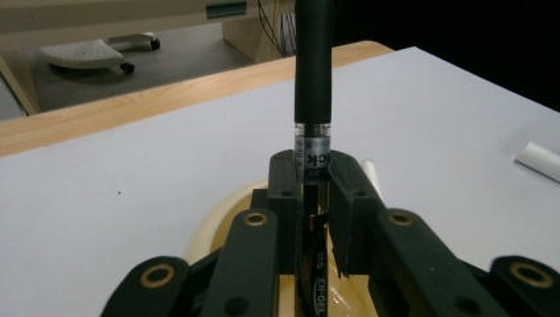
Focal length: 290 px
**How far is the black pen seen at 312,79 from me, looking through this camera? Answer in centimetres. Tell me briefly.**
Its depth is about 8.7 centimetres.

**How far does the camera sit from the spot at pixel 344,145? Answer in centimetres. Tell me briefly.**
I'd say 31.6 centimetres.

**Which is farther from the spot the photo was taken from, the spot at pixel 498,159 or the spot at pixel 197,101? Tell me briefly.**
That would be the spot at pixel 197,101.

**What's the z-distance of the spot at pixel 218,198 from the camera? Answer in centimetres. Tell me briefly.**
24.9 centimetres.

**distance from camera to the spot at pixel 97,62? Answer in centimetres. Tell me briefly.**
It's 145.2 centimetres away.

